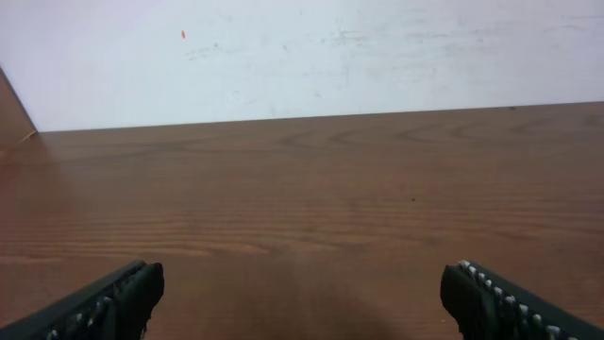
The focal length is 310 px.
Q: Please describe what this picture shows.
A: The picture shows an empty brown wood-grain surface in front of a white, slightly marked wall, with two dark gripper fingers visible at the lower left and lower right edges.
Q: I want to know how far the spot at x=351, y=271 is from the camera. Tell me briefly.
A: Looks like 29.2 cm.
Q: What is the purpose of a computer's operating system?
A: An operating system manages a computer's hardware and provides services for the programs that run on it.
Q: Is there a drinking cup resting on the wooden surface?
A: No, there is no drinking cup on the wooden surface.
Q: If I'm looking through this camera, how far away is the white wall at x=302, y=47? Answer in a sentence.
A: It's 54.3 cm away.
